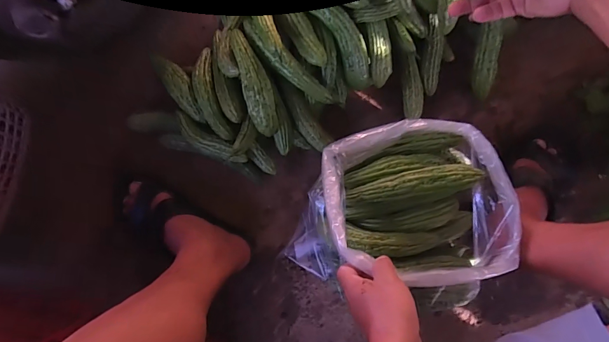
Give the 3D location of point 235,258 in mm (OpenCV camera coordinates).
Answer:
(-108, 136, 564)

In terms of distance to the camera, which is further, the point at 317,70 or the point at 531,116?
the point at 531,116

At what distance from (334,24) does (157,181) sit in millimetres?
455

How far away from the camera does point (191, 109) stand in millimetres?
628

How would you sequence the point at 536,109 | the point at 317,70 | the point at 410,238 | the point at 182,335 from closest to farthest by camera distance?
1. the point at 182,335
2. the point at 410,238
3. the point at 317,70
4. the point at 536,109

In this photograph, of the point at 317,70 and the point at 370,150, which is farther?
the point at 317,70

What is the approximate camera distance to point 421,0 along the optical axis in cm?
59.3

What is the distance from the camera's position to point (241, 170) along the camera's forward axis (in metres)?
0.647

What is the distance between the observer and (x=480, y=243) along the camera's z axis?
552mm

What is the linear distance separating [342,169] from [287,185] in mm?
155

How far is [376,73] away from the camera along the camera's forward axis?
61.1 cm

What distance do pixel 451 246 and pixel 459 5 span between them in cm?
36.5

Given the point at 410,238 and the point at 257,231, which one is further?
the point at 257,231

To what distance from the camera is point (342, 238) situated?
18.57 inches

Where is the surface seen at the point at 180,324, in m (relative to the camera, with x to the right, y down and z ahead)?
(-0.131, 0.161, 0.379)

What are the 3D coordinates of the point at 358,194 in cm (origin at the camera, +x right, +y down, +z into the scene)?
(8.1, 3.6, 54.1)

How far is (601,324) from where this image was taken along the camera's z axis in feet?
1.176

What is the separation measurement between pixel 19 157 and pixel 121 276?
1.119 feet

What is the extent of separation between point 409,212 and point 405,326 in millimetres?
213

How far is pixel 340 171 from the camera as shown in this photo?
1.792 ft

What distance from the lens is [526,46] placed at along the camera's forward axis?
677 millimetres

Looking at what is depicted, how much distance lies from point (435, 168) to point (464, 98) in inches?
10.64

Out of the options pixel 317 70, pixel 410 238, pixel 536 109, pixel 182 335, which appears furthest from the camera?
pixel 536 109
